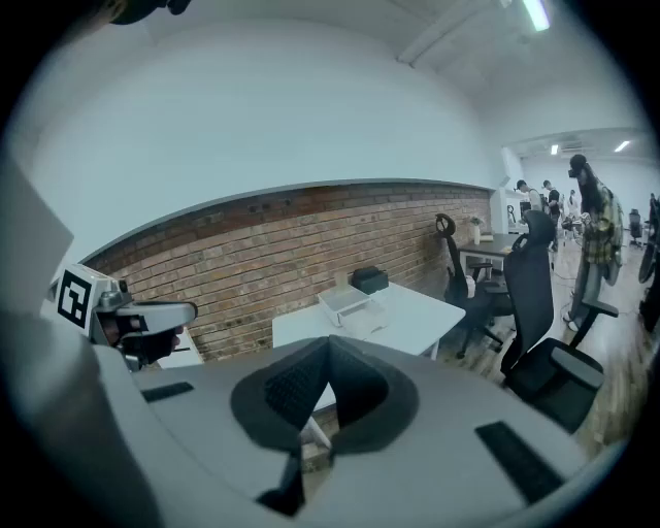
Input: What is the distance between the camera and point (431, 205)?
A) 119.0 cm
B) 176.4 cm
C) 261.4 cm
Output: A
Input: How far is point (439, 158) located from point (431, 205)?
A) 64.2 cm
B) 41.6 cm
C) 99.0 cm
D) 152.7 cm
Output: B
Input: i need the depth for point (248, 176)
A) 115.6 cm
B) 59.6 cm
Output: B
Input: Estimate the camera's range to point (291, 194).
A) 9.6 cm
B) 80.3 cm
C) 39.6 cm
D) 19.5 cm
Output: B
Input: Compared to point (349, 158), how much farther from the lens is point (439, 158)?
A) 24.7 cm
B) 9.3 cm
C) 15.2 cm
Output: A
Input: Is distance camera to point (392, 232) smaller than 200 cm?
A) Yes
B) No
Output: A
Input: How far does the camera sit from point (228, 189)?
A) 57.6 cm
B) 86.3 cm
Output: A
